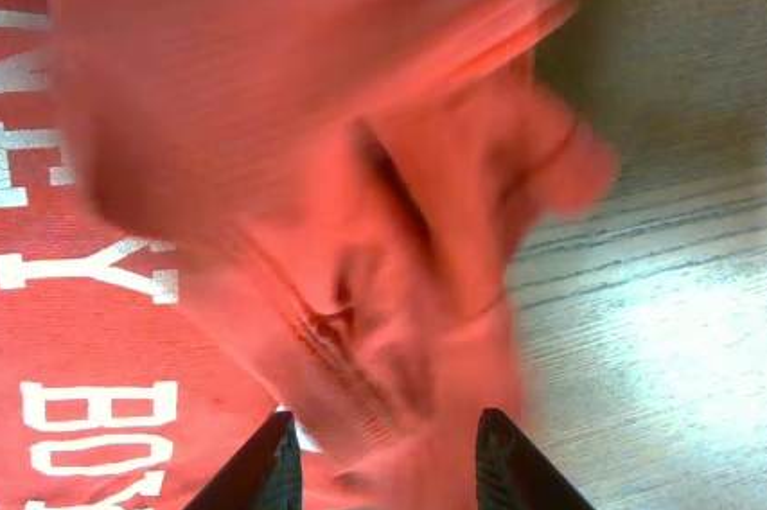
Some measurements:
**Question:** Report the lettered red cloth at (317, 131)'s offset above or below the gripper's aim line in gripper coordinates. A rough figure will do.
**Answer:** 3 centimeters up

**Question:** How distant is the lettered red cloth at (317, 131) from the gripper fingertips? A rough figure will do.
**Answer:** 8 centimeters

